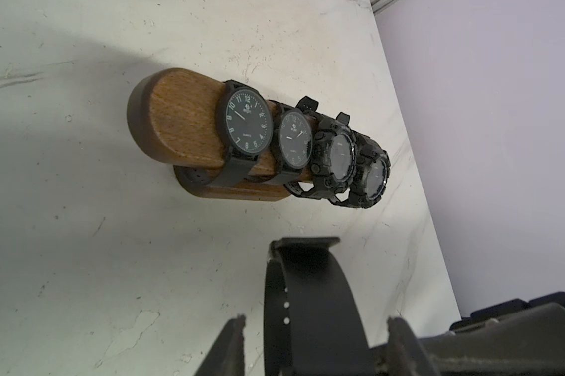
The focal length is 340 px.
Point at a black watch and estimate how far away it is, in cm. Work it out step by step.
Position in the image: (334, 142)
Edges: (316, 198), (329, 117)
Apparent span = sqrt((329 - 316)^2 + (198 - 117)^2) = 82 px
Actual span: about 6.2 cm
Distance from the camera = focal length * actual span / apparent span = 340 * 6.2 / 82 = 25.7 cm
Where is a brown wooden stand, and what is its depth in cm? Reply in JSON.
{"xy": [172, 102], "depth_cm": 17.6}
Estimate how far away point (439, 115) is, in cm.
76.8
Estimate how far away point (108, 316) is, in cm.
19.7
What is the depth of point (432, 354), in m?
0.106
